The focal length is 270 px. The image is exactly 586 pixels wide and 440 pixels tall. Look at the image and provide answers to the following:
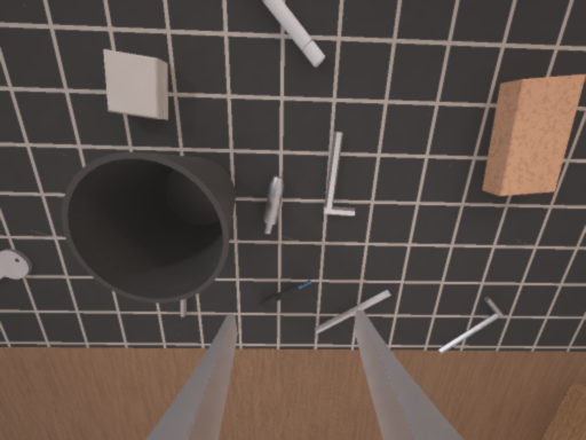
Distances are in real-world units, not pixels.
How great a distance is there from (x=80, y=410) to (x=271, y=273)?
2.041m

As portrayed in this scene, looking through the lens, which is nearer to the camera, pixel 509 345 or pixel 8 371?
pixel 509 345

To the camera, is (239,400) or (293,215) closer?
(293,215)

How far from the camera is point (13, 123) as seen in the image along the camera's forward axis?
0.656ft

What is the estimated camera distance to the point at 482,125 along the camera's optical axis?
0.207 metres

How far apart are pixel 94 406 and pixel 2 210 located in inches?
74.76

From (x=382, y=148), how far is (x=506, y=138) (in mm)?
87

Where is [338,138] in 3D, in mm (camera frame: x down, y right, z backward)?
(-62, 34, -202)

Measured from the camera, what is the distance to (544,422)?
163.5 cm

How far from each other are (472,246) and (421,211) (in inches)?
2.47

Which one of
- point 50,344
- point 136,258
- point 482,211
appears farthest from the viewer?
point 50,344

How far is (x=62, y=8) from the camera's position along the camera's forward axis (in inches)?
6.96

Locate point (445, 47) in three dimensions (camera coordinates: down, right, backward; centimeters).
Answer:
(-12.3, 10.9, -18.9)

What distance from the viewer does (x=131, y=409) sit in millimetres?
1529

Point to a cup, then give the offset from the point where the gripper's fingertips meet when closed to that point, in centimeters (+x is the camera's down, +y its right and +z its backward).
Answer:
[150, 224], offset (-3.9, -10.5, -8.6)

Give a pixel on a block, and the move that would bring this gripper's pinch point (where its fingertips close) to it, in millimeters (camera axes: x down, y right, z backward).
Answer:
(136,85), offset (-132, -106, -69)

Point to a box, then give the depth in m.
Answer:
(531,134), 0.190 m

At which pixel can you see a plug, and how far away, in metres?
(272, 203), 0.213 metres

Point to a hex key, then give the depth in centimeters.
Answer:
[332,180], 21.3 centimeters

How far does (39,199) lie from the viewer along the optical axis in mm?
220

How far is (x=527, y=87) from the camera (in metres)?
0.179

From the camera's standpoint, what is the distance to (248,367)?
1.436 metres
